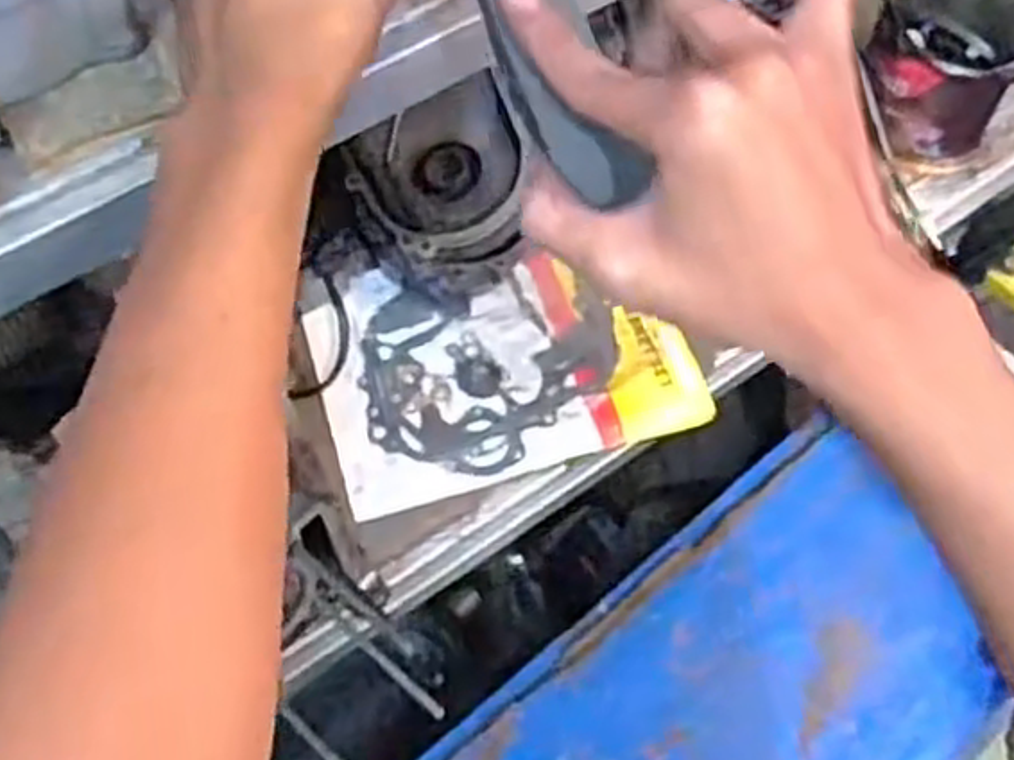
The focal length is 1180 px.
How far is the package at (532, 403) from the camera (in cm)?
103.1
